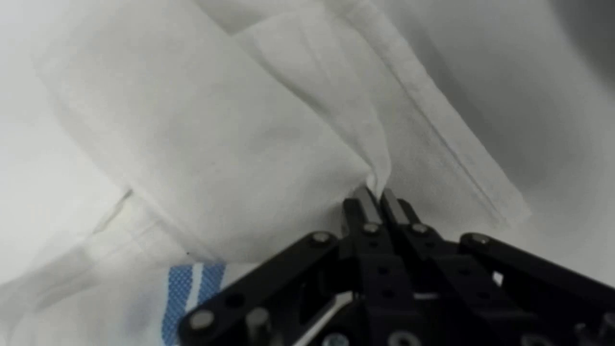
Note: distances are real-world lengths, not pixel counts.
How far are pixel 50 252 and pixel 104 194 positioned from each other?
0.04 metres

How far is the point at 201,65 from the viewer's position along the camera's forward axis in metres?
0.16

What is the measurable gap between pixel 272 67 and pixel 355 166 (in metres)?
0.06

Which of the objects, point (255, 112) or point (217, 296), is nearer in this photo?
point (217, 296)

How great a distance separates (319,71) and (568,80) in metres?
0.12

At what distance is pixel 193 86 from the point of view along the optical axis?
16.2 cm

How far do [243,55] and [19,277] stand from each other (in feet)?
0.55

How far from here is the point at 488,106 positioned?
17.2cm

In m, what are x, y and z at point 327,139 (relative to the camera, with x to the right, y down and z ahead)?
(0.010, -0.016, 0.167)

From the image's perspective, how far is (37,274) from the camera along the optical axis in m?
0.19

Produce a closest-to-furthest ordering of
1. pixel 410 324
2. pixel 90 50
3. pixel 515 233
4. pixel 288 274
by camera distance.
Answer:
pixel 410 324 < pixel 288 274 < pixel 90 50 < pixel 515 233

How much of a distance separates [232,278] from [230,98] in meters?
0.09

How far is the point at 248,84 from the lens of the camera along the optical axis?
164 millimetres

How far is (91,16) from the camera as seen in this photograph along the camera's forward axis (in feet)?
0.52

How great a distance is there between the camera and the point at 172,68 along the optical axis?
16.1 cm

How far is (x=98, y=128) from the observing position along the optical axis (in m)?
0.16

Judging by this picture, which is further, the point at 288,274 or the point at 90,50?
the point at 90,50

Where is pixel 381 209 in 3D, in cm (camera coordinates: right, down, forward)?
(3.2, 1.6, 14.9)

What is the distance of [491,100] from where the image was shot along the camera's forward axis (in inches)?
6.73

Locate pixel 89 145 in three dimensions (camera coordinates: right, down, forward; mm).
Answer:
(-104, -13, 169)

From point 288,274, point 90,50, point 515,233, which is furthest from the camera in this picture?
point 515,233

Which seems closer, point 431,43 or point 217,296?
point 217,296

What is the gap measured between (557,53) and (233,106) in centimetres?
15.3
